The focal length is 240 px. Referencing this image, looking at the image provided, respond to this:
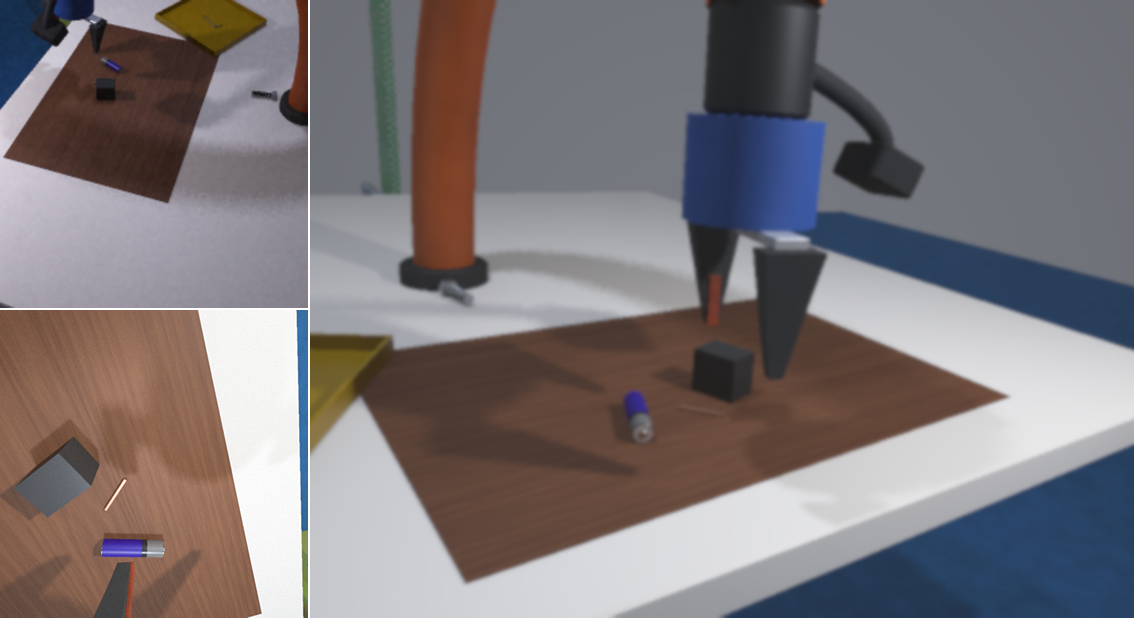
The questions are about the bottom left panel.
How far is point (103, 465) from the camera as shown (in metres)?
0.18

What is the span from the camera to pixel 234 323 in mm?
144

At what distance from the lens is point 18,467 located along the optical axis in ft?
0.57

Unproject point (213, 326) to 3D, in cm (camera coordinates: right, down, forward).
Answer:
(3.7, -8.4, 14.4)

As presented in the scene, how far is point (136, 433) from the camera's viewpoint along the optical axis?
167 millimetres

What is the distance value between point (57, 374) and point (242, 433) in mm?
133

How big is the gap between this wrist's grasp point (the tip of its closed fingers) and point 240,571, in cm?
12.6

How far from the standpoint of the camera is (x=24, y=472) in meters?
0.17

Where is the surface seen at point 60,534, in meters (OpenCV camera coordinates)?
(-0.078, 0.058, 0.198)

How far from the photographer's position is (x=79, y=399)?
0.16 metres

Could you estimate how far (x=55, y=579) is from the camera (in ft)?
0.71

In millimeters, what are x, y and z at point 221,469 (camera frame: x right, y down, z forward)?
(53, 4, 182)

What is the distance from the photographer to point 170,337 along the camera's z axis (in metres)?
0.14

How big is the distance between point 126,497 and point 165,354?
4.20 inches

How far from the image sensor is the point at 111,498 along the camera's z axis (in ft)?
0.60

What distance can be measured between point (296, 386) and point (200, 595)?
8.19 inches

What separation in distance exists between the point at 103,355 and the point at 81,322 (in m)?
0.02

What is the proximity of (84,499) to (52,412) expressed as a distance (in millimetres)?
68

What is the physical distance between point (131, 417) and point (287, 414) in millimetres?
112
